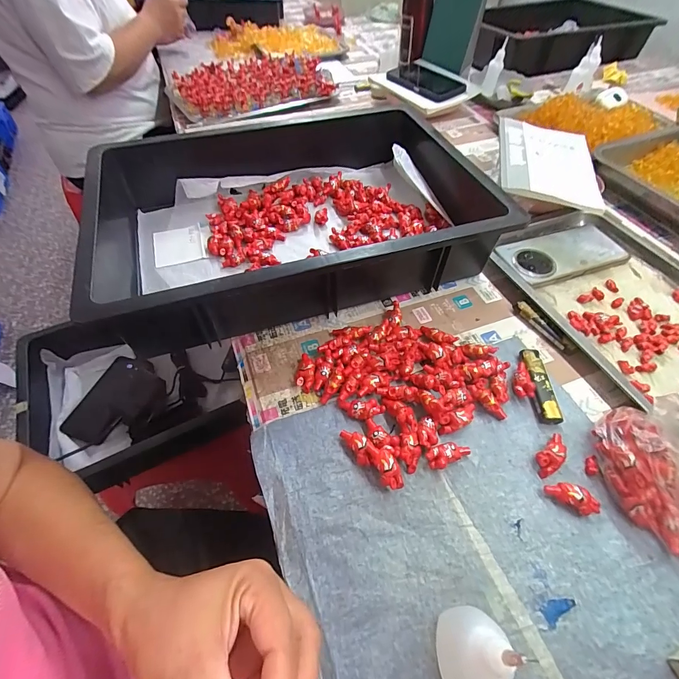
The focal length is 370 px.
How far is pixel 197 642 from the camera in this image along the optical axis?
19.8 centimetres

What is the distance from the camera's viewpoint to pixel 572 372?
0.382 meters

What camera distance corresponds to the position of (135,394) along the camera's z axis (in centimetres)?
60.8

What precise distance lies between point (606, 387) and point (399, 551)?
0.264 metres

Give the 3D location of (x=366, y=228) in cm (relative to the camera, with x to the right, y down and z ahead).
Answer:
(3.7, -15.1, 50.3)

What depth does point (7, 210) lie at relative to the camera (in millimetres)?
1920

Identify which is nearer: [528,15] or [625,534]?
[625,534]

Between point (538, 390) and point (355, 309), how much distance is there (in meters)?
0.206

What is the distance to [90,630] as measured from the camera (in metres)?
0.263

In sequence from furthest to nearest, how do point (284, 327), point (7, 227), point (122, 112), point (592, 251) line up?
point (7, 227) > point (122, 112) > point (592, 251) > point (284, 327)

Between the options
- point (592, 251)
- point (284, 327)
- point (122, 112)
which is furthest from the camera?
point (122, 112)

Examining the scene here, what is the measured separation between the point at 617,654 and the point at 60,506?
16.18 inches

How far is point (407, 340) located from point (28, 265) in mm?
1905

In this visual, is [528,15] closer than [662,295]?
No

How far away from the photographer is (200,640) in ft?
0.654

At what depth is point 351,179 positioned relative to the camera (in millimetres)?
585

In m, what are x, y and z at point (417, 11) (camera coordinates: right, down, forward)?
(0.158, -0.670, 0.755)

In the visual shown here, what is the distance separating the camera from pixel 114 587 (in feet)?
0.738

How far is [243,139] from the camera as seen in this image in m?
0.539

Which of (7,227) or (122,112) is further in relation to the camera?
(7,227)

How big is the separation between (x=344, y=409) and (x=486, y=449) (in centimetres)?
13.3

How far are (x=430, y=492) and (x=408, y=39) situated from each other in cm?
93.2

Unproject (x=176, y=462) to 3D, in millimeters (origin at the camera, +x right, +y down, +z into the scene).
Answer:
(-282, 214, 640)
